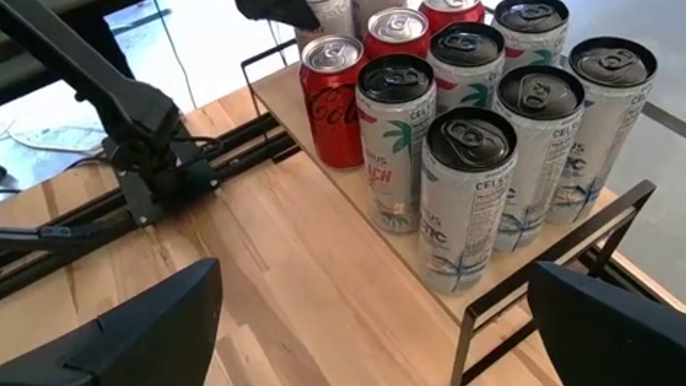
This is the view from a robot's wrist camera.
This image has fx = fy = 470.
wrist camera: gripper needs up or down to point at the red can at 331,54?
up
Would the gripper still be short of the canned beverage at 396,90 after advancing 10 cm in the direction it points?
yes
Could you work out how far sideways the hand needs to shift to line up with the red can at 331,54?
left by 2.1 cm
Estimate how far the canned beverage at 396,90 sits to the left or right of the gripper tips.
right by 2.6 cm
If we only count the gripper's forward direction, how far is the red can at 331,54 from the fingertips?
33.4 cm
